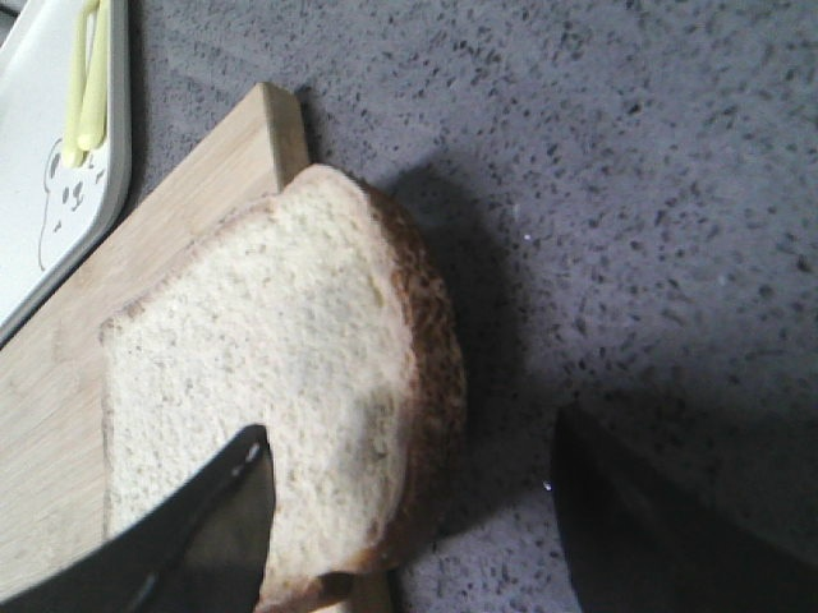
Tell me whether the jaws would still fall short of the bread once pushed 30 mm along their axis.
yes
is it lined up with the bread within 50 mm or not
yes
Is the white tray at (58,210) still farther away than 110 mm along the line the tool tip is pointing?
yes
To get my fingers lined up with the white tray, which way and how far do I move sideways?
213 mm to the left
